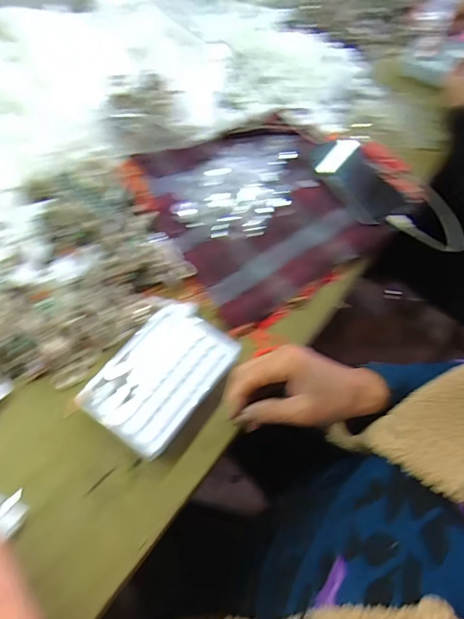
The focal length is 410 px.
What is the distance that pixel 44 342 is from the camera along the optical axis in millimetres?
411

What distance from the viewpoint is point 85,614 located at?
11.85 inches

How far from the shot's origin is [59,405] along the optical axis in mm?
409

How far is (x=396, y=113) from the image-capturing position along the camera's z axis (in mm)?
706

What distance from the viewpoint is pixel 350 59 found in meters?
0.763

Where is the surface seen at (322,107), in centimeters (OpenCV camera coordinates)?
(15.2, -33.9, 68.3)

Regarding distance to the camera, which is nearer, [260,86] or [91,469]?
[91,469]

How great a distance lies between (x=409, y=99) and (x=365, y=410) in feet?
2.006

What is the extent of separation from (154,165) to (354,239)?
282 mm

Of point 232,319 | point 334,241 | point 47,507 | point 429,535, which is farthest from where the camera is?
point 334,241

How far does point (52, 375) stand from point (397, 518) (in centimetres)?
33.7

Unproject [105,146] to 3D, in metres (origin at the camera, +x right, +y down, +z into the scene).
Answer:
(-0.177, -0.229, 0.571)

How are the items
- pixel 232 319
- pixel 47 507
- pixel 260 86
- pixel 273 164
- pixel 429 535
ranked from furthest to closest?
pixel 260 86 → pixel 273 164 → pixel 232 319 → pixel 47 507 → pixel 429 535

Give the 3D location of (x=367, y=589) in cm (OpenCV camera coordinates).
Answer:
(8.7, 18.1, 26.4)

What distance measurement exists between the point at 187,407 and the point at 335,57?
69.9 cm

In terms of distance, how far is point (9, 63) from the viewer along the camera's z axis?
621mm

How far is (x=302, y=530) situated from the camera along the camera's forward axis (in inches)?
16.37

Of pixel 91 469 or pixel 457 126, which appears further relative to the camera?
pixel 457 126

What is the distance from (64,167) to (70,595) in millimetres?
483

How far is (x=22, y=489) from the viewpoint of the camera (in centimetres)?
36.3

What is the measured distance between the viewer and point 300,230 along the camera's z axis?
51.5 centimetres

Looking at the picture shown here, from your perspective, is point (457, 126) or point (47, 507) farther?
point (457, 126)

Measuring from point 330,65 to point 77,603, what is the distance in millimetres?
832
